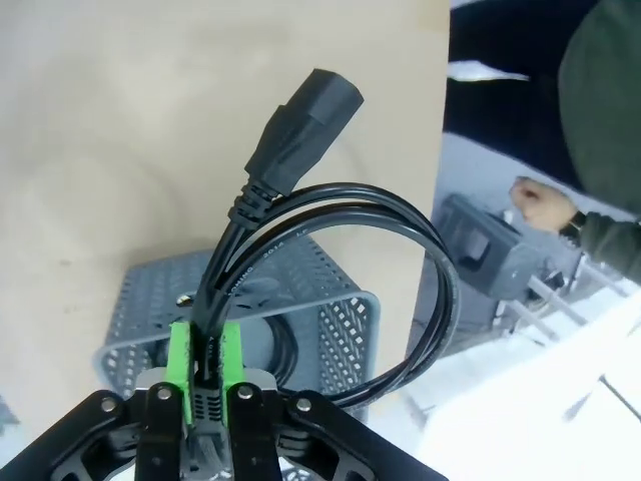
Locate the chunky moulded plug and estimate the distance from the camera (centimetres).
column 305, row 128, 10.9 cm
